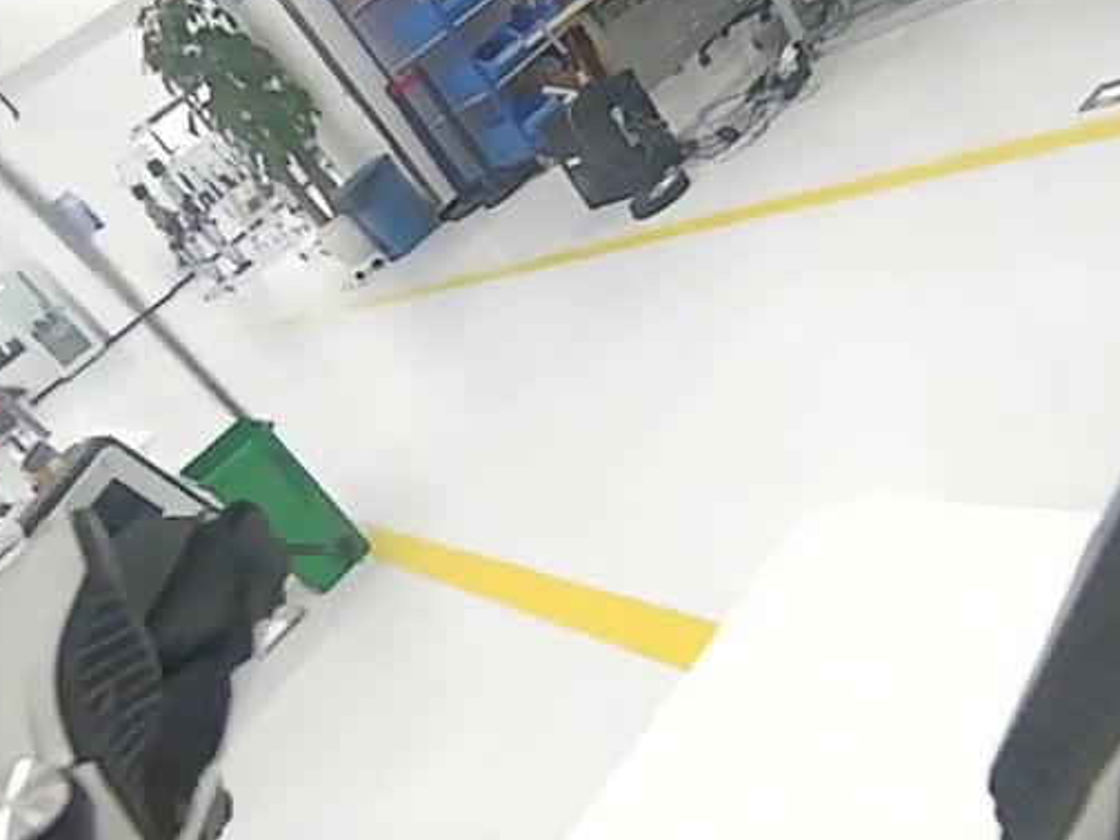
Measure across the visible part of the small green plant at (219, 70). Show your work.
Real span ≈ 121.5 cm
Edges: (144, 5), (328, 166)
Span in pixels = sqrt((328 - 144)^2 + (166 - 5)^2) = 244 px
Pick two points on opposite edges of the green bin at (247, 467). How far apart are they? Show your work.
Real span ≈ 48.8 cm
Edges: (216, 438), (348, 570)
Span in pixels = sqrt((348 - 216)^2 + (570 - 438)^2) = 187 px
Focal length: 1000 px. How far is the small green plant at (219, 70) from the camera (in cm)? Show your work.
Depth = focal length * real span / span in pixels = 1000 * 121.5 / 244 = 498.0 cm
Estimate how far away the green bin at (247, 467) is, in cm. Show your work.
Depth = focal length * real span / span in pixels = 1000 * 48.8 / 187 = 261.0 cm
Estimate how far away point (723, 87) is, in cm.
408.8
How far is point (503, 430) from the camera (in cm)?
283.3
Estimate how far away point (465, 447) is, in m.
2.898
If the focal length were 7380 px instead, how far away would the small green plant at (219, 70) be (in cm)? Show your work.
Depth = focal length * real span / span in pixels = 7380 * 121.5 / 244 = 3674.9 cm
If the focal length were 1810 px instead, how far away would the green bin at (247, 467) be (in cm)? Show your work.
Depth = focal length * real span / span in pixels = 1810 * 48.8 / 187 = 472.3 cm
